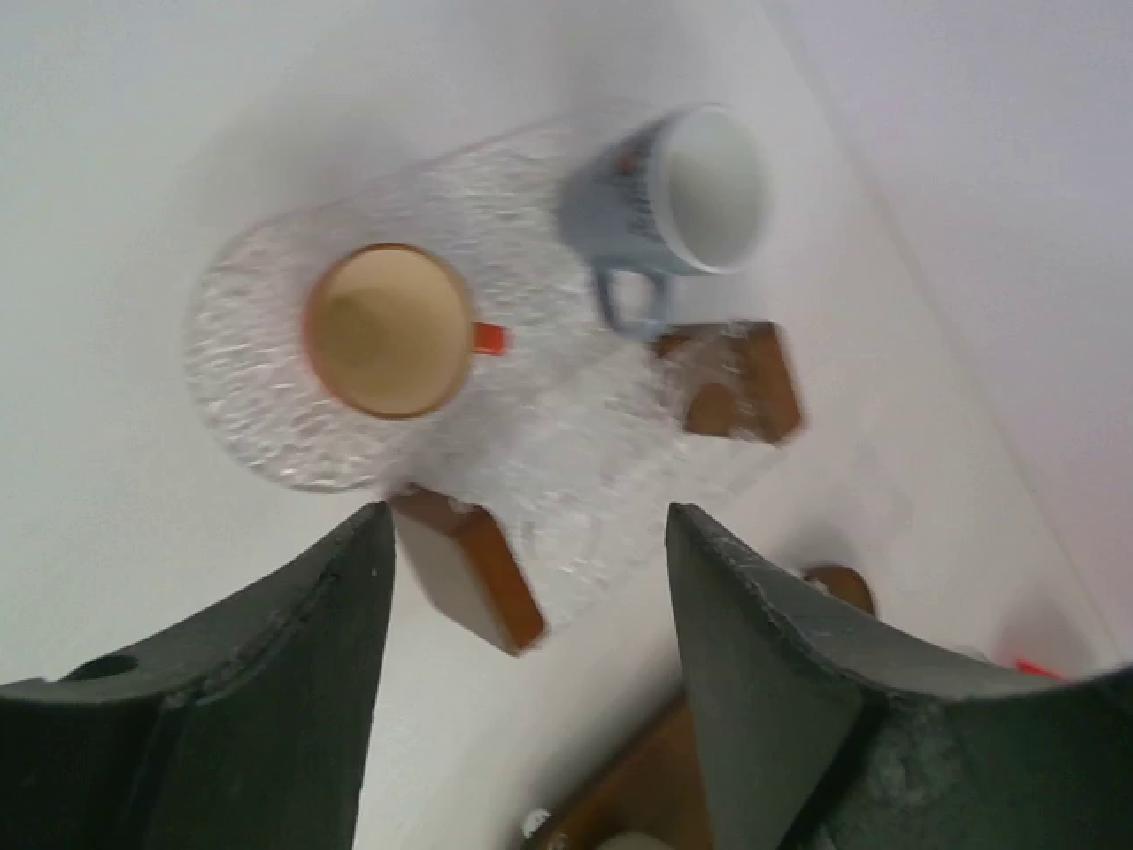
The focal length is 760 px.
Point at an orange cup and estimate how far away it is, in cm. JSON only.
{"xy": [395, 335], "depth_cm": 28.1}
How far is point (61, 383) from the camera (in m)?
0.27
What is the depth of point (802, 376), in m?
0.49
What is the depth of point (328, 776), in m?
0.10
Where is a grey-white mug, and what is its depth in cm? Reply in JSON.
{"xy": [662, 213], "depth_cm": 30.3}
